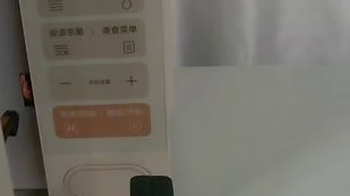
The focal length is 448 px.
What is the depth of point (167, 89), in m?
0.268
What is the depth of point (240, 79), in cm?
50.1
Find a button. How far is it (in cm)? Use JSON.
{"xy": [104, 183], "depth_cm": 28.8}
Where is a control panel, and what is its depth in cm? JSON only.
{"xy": [97, 19], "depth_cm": 24.8}
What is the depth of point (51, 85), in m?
0.264
